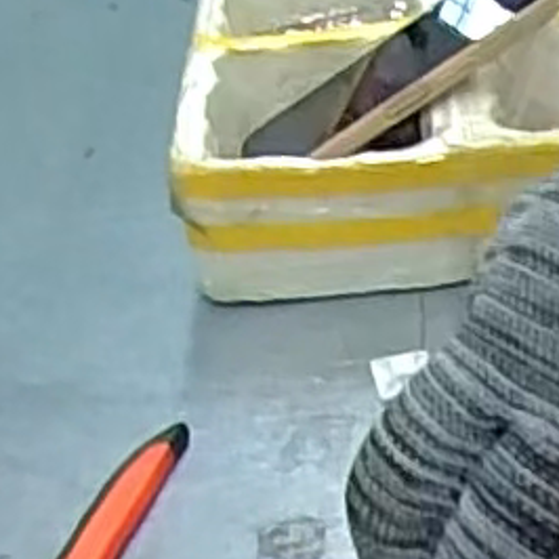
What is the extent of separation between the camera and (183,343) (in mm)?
546

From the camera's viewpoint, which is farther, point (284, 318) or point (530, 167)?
point (284, 318)

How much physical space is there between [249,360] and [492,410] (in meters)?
0.35

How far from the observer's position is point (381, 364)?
1.684ft

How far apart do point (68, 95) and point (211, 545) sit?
0.37 metres

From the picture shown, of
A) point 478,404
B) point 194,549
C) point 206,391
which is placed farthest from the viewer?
point 206,391

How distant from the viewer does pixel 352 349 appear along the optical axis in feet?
1.73

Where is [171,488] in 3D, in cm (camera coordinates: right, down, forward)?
(-4.0, 7.8, 48.3)

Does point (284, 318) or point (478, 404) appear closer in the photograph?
point (478, 404)

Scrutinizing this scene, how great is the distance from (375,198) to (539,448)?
0.35 m

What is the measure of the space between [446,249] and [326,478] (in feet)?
0.40

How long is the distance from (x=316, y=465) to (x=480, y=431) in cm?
29.8

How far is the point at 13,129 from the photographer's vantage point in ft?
2.43

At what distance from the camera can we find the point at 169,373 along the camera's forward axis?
537 mm

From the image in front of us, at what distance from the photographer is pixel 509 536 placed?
6.79 inches

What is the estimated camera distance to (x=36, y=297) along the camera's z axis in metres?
0.59

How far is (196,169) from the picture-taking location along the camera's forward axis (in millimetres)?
524

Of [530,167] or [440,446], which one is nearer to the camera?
[440,446]

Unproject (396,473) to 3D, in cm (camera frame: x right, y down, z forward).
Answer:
(1.8, 3.0, 19.3)

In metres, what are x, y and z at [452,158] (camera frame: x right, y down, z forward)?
(0.070, -0.049, 0.505)

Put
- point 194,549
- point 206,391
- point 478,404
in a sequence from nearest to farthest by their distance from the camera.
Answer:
point 478,404
point 194,549
point 206,391

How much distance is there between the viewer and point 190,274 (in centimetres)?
57.3

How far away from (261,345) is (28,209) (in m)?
0.19
